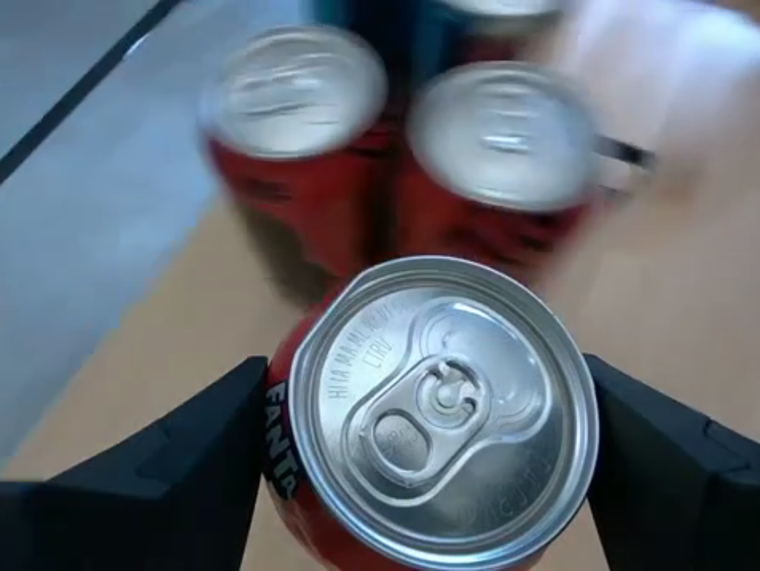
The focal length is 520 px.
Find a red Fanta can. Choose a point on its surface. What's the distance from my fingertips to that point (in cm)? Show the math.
Where the fingertips would meet: at (401, 379), depth ≈ 11.0 cm
Red Fanta can: at (432, 415), depth ≈ 8.4 cm
Ahead = object depth - fingertip depth = 8.4 - 11.0 = -2.6 cm
Right of the fingertips ≈ 0.3 cm
Down from the fingertips ≈ 0.2 cm
Total distance = √(ahead² + right² + down²) = √((-2.6)² + 0.3² + 0.2²) = 2.6 cm
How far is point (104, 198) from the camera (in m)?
1.49
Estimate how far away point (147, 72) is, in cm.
170.4
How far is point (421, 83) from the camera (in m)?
0.18
